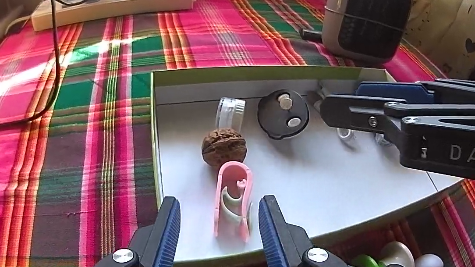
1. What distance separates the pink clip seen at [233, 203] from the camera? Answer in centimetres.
Its depth is about 15.7 centimetres.
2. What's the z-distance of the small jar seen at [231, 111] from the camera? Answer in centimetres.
Depth: 19.0 centimetres.
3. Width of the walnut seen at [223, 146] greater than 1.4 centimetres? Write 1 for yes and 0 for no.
1
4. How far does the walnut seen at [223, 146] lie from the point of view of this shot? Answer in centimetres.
It's roughly 17.3 centimetres from the lens.
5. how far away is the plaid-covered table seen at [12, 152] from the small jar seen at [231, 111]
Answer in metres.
My estimate is 0.185 metres.
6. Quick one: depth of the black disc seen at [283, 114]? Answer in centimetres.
I'd estimate 20.6 centimetres.
